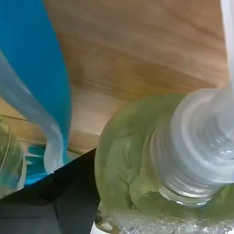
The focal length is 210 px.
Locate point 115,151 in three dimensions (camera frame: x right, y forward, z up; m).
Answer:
(0.000, 0.076, -0.012)

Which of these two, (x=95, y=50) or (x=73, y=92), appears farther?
(x=73, y=92)

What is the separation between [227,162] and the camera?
61 mm

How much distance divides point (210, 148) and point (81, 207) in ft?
0.16

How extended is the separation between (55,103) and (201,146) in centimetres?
6.1

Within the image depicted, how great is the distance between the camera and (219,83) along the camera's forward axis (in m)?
0.08

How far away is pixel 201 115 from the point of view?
6.0cm

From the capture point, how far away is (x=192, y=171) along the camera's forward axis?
0.198 ft

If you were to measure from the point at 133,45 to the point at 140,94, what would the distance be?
32 millimetres

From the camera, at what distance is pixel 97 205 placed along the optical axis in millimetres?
92

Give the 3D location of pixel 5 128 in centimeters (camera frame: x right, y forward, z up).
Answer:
(-6.7, 14.2, -0.7)

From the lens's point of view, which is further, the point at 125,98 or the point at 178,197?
the point at 125,98

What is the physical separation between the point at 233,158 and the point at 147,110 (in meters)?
0.03

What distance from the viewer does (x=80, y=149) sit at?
0.19 metres

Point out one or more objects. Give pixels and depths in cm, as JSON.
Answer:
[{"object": "blue brush", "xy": [38, 71], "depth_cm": 7.9}, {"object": "soap bottle", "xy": [167, 169], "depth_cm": 6.5}]

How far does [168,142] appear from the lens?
2.50 inches

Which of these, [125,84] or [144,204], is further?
[125,84]

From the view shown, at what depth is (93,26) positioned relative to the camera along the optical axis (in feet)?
0.23
